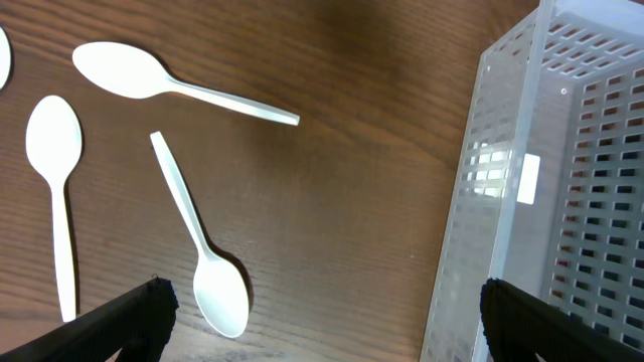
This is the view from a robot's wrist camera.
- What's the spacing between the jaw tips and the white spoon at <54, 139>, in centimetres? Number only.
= 26.2
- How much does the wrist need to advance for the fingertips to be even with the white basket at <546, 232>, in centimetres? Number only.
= 18.0
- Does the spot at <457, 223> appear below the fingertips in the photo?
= no
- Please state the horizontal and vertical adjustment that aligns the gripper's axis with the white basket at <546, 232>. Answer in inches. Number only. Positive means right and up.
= 8.2, -4.1
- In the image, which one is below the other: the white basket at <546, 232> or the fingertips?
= the fingertips
